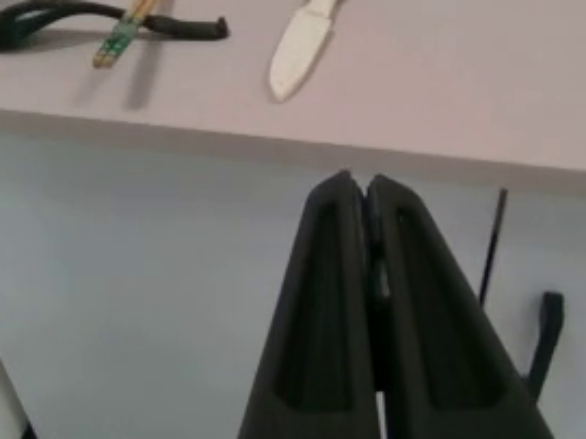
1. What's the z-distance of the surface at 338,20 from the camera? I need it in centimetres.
about 50.7 centimetres
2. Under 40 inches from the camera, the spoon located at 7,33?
yes
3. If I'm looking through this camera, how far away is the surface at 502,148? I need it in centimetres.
about 38.0 centimetres
